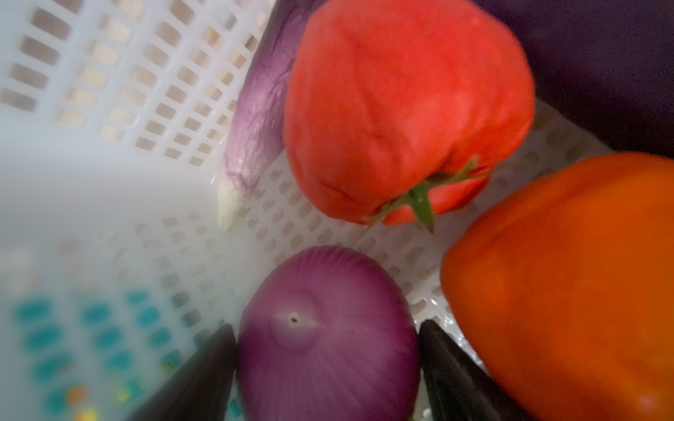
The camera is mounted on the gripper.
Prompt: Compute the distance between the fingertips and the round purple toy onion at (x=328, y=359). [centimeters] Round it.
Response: 2 centimeters

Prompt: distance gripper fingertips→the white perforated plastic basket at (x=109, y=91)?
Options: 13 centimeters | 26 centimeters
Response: 13 centimeters

